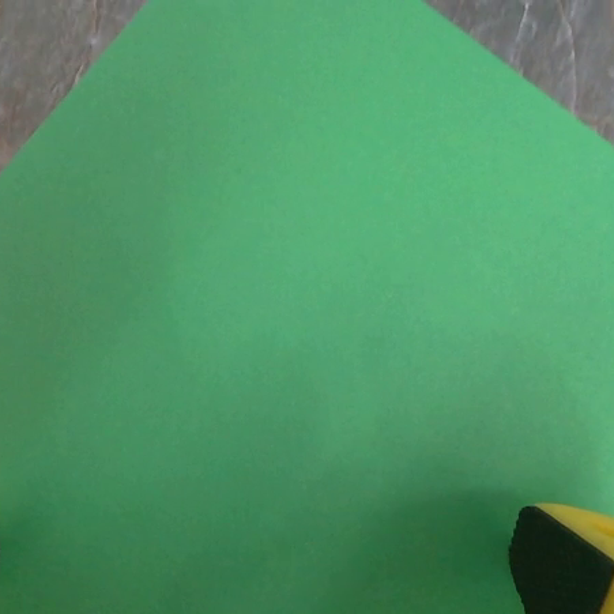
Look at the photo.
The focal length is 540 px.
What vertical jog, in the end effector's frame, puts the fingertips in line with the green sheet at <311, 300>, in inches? Move the gripper 1.3in up.
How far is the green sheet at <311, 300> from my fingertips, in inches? 1.6in away.
